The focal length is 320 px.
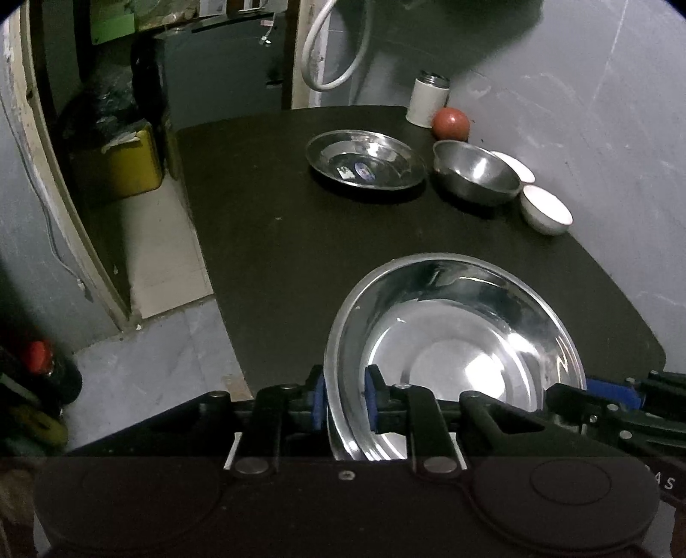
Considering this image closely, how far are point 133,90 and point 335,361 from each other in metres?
1.74

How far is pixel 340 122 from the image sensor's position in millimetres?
505

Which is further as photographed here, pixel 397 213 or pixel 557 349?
pixel 397 213

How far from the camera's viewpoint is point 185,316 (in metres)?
1.07

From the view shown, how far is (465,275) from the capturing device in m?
0.20

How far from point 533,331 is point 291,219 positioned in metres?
0.25

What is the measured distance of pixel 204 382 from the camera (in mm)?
937

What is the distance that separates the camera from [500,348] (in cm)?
19.1

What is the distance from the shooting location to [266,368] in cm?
22.2

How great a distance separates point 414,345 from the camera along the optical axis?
0.18 m

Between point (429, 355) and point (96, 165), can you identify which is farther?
point (96, 165)

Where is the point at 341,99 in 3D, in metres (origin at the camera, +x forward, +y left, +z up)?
(0.790, 0.019, 0.549)

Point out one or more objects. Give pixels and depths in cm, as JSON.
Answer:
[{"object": "big plate", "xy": [454, 356], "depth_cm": 18.5}, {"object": "tabletop", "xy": [279, 240], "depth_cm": 30.3}, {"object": "steel bowl", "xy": [475, 171], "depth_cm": 40.8}, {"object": "smaller plate", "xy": [367, 159], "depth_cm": 41.9}]

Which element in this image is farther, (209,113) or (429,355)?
(209,113)

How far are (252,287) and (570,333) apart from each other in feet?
1.07

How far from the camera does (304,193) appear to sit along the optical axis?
0.36 meters

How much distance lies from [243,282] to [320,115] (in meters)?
0.41

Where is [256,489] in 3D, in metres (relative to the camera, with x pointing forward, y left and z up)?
(0.051, 0.017, -0.037)
